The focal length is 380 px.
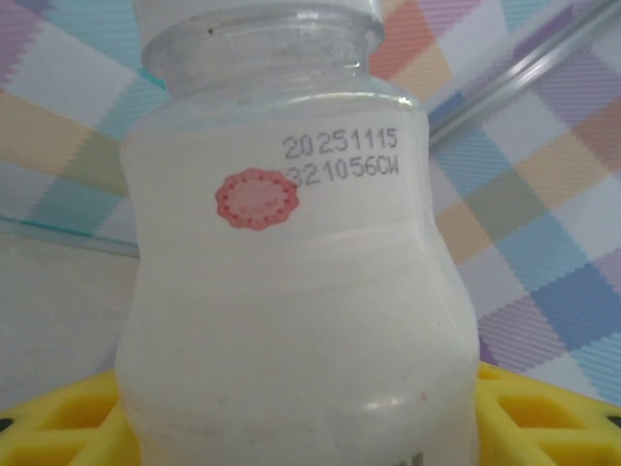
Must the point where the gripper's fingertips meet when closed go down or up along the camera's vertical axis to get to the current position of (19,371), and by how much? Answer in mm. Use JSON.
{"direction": "down", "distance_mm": 106}

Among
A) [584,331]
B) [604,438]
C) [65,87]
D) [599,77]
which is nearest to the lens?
[604,438]

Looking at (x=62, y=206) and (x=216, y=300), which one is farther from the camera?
(x=62, y=206)

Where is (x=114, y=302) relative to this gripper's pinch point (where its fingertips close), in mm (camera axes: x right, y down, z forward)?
(-260, 58, 424)

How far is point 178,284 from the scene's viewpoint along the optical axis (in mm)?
64

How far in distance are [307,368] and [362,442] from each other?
0.040 feet

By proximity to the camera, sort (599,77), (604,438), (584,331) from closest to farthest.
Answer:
(604,438), (584,331), (599,77)

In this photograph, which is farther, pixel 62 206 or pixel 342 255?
pixel 62 206

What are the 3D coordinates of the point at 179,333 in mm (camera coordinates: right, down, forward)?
(-20, 16, 61)

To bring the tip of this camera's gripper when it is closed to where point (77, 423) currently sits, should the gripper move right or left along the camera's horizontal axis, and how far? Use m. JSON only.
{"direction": "left", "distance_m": 0.040}

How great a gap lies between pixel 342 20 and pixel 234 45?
2.0 cm

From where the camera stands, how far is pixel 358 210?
0.201 feet

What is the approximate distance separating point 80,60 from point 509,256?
23.39 inches

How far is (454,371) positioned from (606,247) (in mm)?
577

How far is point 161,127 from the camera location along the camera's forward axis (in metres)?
0.063

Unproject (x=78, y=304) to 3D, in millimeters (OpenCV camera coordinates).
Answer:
(-285, 88, 475)

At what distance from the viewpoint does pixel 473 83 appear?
60.2cm

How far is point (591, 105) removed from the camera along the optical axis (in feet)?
1.772

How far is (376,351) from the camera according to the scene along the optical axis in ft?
0.185

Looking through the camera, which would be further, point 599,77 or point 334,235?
point 599,77

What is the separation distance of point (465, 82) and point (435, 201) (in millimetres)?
193

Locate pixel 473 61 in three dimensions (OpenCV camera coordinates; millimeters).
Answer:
(249, -256, 559)

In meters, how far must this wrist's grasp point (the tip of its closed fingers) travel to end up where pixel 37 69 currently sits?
0.410

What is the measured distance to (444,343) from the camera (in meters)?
0.061

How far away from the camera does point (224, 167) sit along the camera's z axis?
5.9 centimetres

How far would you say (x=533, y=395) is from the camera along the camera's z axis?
0.225 ft
